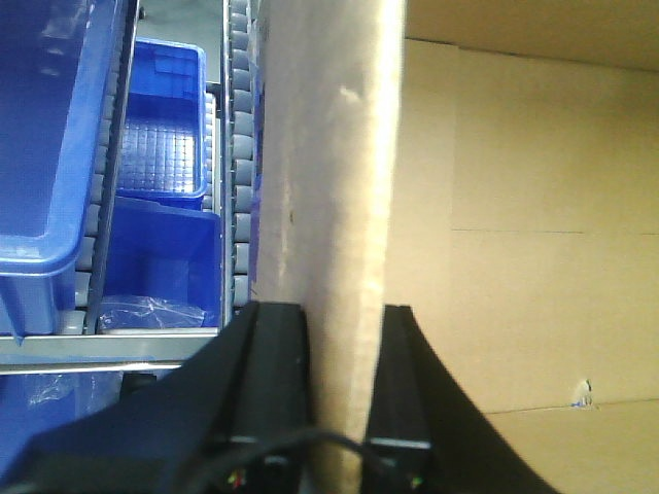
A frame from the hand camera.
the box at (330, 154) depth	3.8 in
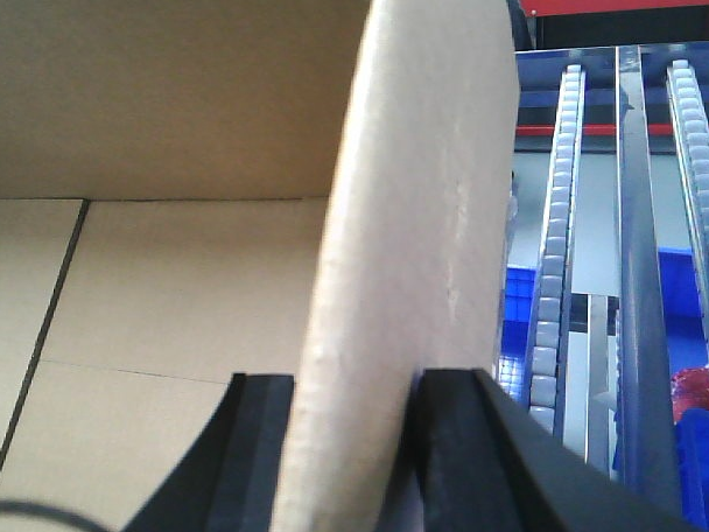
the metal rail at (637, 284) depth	23.2 in
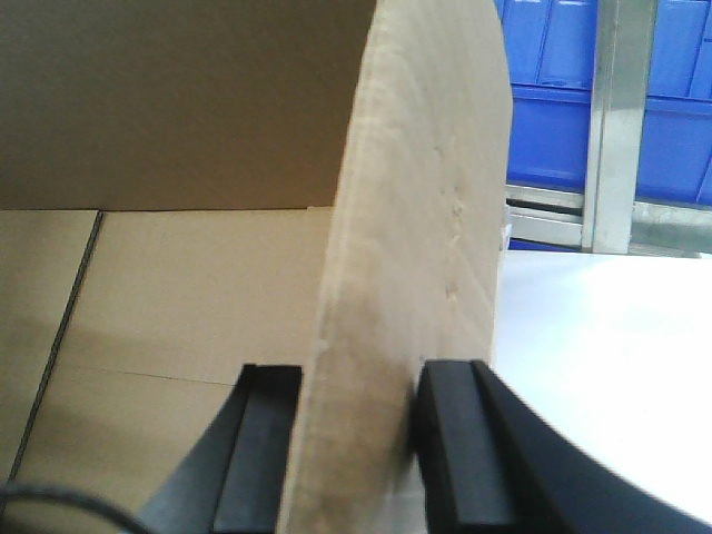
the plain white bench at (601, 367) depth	25.6 in
